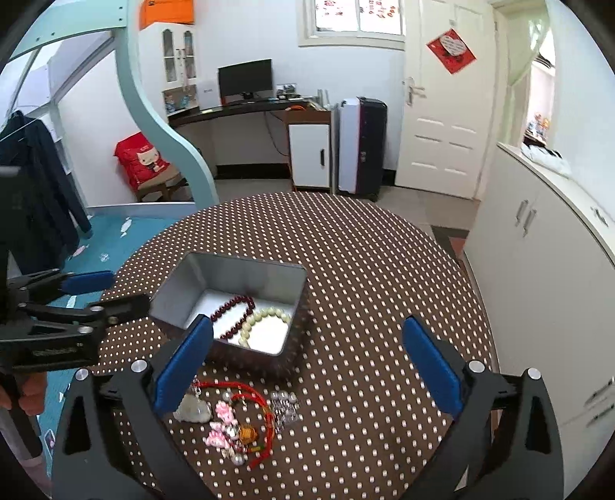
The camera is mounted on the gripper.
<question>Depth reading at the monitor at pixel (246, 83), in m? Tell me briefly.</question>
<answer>Roughly 1.64 m from the viewpoint.</answer>
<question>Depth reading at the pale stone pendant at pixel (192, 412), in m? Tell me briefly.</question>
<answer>Roughly 0.17 m from the viewpoint.</answer>
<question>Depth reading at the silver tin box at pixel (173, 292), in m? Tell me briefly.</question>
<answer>Roughly 0.23 m from the viewpoint.</answer>
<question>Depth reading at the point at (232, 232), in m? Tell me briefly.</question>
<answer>Roughly 0.39 m from the viewpoint.</answer>
